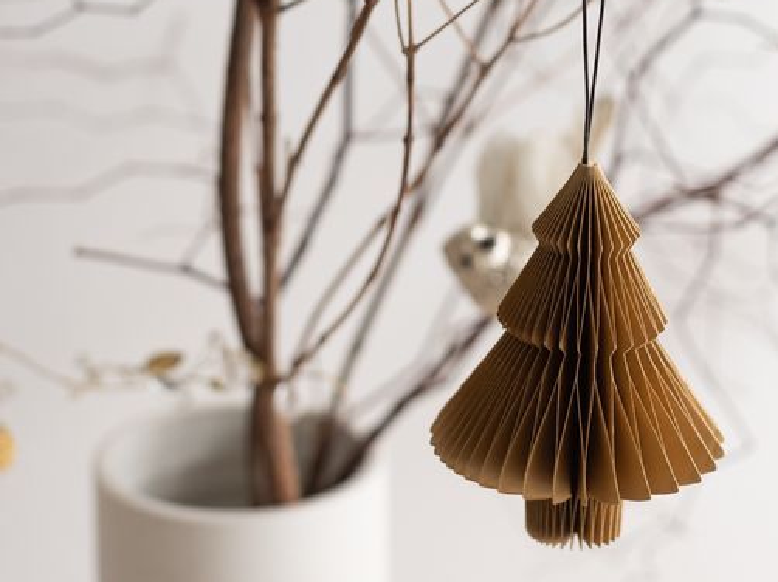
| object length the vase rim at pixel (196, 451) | 6.0cm |
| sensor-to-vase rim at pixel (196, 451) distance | 57.0cm |
